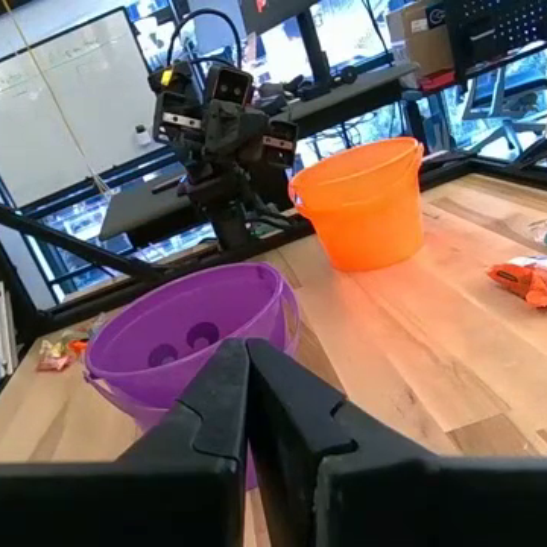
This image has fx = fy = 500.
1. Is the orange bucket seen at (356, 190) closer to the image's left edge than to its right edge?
no
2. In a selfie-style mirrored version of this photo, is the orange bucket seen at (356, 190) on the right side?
no
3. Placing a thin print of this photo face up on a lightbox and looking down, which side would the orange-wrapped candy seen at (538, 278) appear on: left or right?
right
